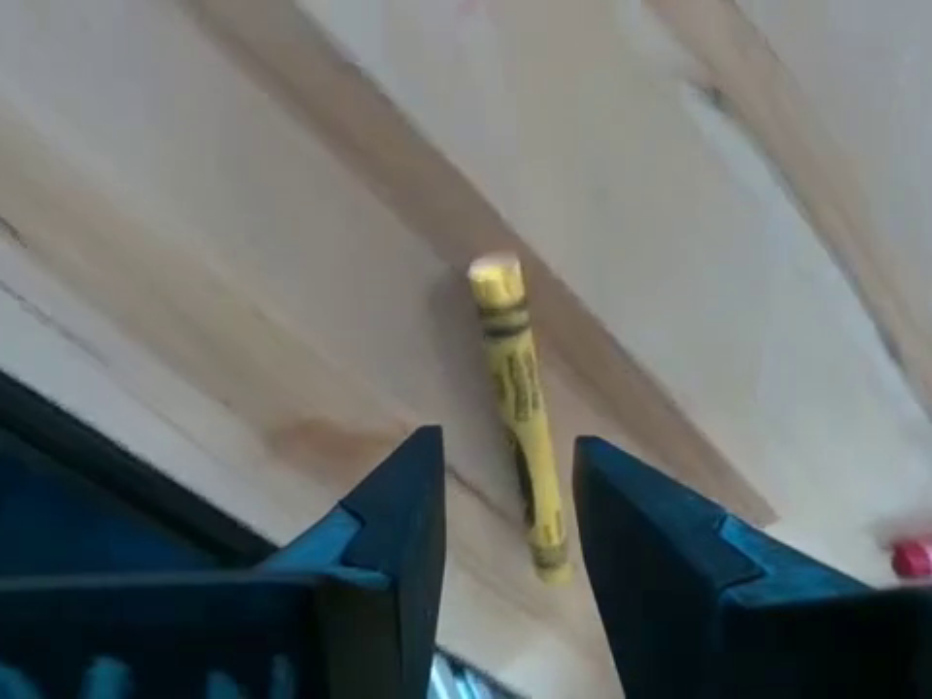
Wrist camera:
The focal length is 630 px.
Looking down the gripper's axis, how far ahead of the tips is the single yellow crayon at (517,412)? approx. 12 millimeters
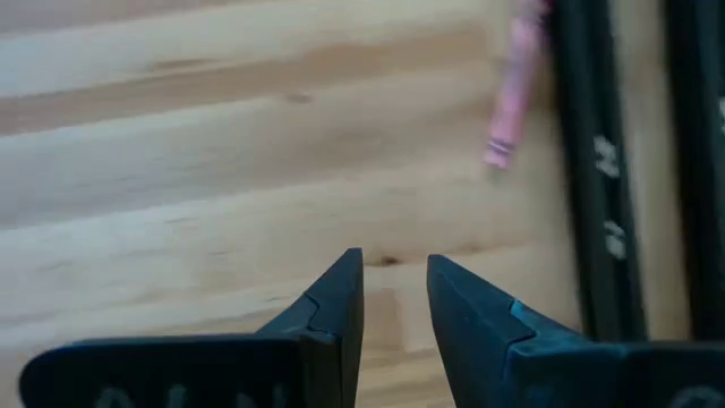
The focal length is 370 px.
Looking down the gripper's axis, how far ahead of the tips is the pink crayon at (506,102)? approx. 85 millimeters
